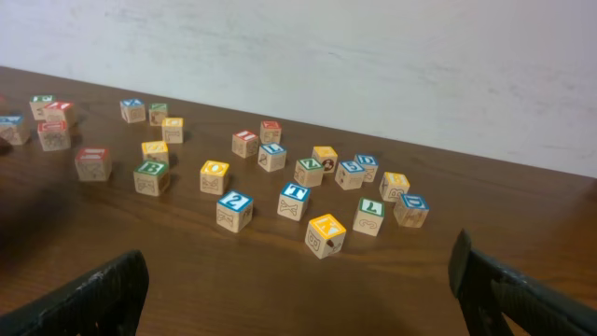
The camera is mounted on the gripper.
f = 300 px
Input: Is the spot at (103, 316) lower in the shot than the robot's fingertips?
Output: yes
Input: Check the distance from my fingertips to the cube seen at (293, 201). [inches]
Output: 10.0in
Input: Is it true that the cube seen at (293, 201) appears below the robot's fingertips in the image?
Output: no
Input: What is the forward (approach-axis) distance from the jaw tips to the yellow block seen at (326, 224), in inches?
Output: 7.5in
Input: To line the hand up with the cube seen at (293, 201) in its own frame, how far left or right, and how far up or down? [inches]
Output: 0.2in to the left, 4.3in down
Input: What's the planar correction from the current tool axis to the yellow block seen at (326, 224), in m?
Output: 0.031m to the right, 0.114m down
